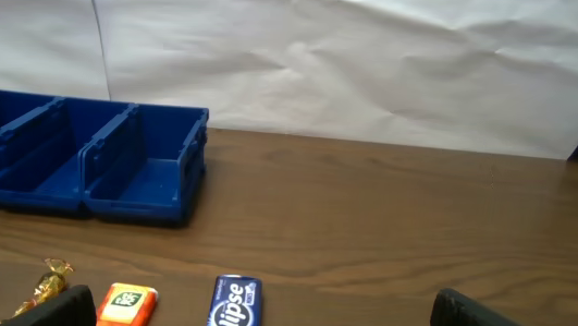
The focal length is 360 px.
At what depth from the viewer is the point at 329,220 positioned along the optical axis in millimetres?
419

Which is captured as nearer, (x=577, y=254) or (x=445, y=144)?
(x=577, y=254)

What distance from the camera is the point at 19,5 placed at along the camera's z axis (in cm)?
52.1

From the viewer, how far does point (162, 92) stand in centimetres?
58.6

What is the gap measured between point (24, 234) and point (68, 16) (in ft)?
1.18

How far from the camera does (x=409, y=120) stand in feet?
2.02

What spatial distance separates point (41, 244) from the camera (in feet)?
1.07

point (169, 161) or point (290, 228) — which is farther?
point (169, 161)

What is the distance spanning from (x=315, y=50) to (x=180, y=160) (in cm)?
30.8

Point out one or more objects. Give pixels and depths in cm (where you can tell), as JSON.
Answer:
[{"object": "tray", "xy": [72, 153]}, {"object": "gold candy", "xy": [44, 285], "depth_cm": 27.2}, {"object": "orange box", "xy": [121, 317], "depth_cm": 25.1}]

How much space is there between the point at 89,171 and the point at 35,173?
111 millimetres

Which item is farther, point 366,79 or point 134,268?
point 366,79

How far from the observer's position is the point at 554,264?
15.65 inches

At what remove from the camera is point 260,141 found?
592 mm

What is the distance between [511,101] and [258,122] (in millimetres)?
411

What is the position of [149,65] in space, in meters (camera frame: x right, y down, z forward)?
(-0.224, -0.155, 0.564)

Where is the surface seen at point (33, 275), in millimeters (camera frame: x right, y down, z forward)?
(-225, 99, 294)

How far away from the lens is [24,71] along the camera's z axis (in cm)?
56.8
